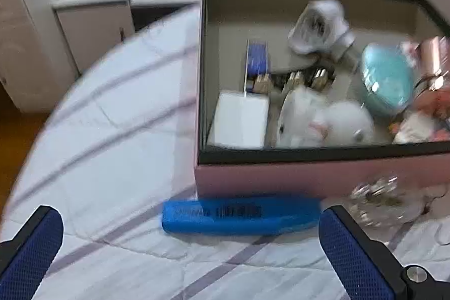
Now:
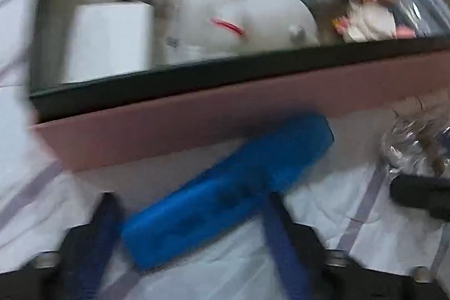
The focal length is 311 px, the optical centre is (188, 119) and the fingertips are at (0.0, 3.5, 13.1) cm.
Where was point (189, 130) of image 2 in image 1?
[281, 184]
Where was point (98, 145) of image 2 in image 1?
[227, 185]
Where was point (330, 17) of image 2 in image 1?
[389, 123]
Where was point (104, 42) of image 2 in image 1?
[237, 121]
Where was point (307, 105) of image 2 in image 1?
[359, 181]
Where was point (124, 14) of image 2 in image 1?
[252, 105]
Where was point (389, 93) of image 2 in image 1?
[423, 180]
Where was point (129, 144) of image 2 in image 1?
[246, 188]
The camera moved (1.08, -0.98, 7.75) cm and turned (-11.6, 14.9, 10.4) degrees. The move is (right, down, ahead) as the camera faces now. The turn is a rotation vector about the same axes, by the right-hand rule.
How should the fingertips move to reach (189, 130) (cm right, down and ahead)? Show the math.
Match in image 1: (281, 184)
Lens distortion: too large to triangulate
Depth by eye ≈ 11.8 cm
Right of the camera = (x - centre x) × depth / focal length = (189 - 188) × 11.8 / 311 = 0.0 cm
Down from the camera = (y - centre y) × depth / focal length = (130 - 119) × 11.8 / 311 = 0.4 cm
Offset = (right, down, depth) - fingertips = (0.0, 0.4, 11.8) - (0.0, 3.5, 13.1) = (0.0, -3.1, -1.3) cm
Between the fingers? no
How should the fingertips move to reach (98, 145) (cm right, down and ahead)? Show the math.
Match in image 1: (227, 185)
Lens distortion: too large to triangulate
Depth by eye ≈ 11.1 cm
Right of the camera = (x - centre x) × depth / focal length = (98 - 188) × 11.1 / 311 = -3.2 cm
Down from the camera = (y - centre y) × depth / focal length = (145 - 119) × 11.1 / 311 = 0.9 cm
Offset = (right, down, depth) - fingertips = (-3.2, 0.9, 11.1) - (0.0, 3.5, 13.1) = (-3.2, -2.6, -2.0) cm
Between the fingers? no
